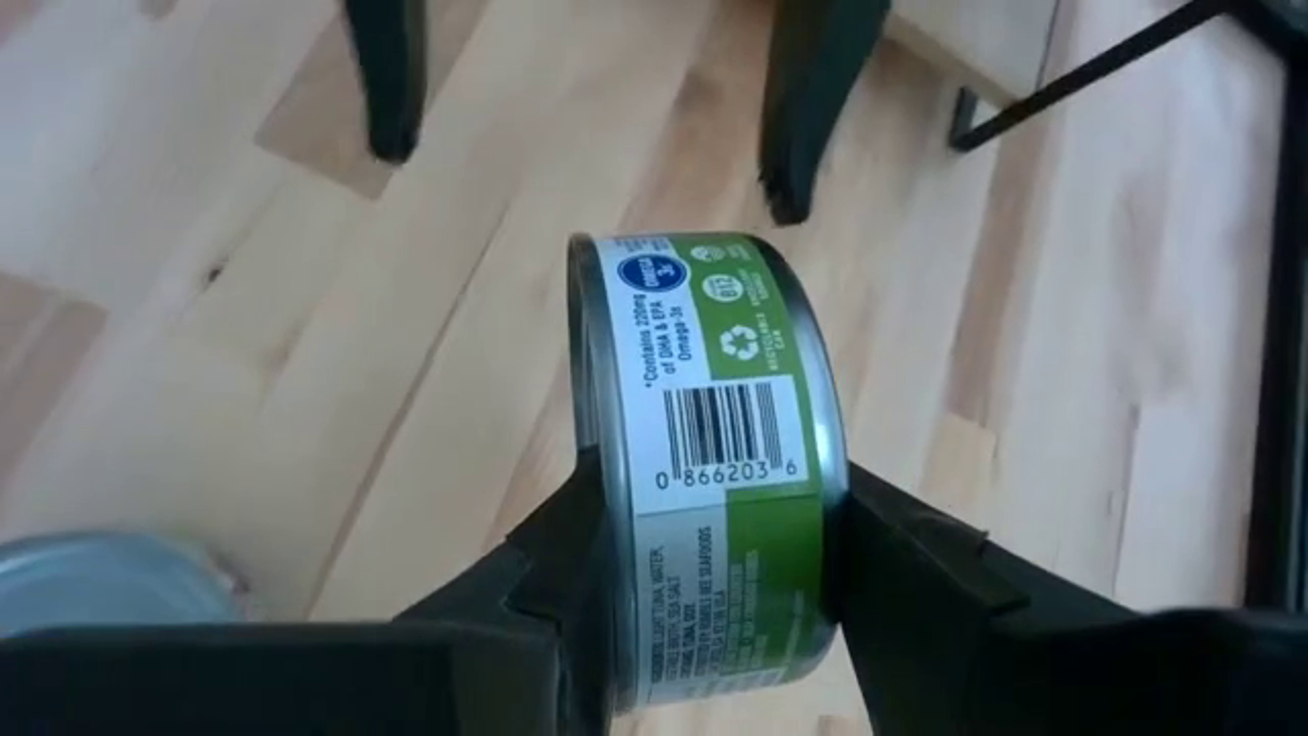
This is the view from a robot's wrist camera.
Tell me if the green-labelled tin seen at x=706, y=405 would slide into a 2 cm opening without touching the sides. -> no
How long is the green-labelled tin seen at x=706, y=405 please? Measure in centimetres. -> 7.0 cm
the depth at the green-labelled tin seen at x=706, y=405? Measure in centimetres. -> 8.7 cm
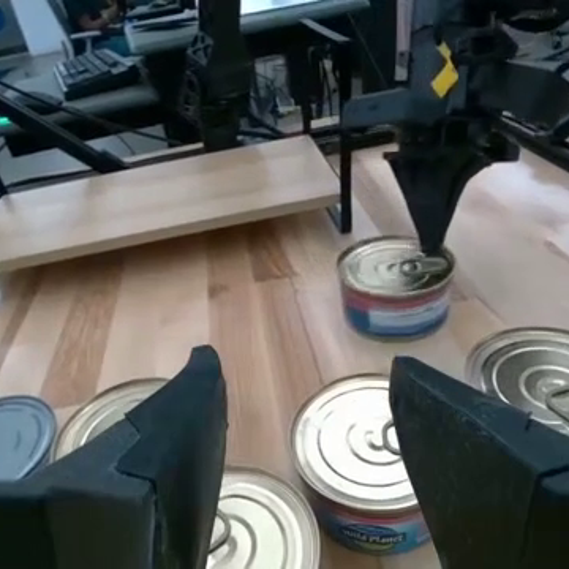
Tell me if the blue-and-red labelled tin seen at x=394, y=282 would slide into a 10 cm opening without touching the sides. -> yes
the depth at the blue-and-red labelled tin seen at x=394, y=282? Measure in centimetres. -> 37.1 cm
